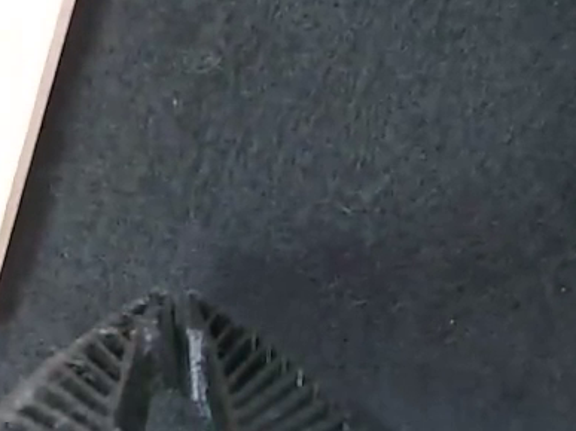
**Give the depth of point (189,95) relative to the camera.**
I'd say 5.1 inches.

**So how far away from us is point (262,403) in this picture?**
Approximately 3.9 inches.

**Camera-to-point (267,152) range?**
That's 5.2 inches.

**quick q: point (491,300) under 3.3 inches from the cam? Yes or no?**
No

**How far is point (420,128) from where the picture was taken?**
Roughly 5.3 inches.

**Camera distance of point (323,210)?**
Its depth is about 5.3 inches.

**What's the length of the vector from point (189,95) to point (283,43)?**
Just about 0.8 inches.

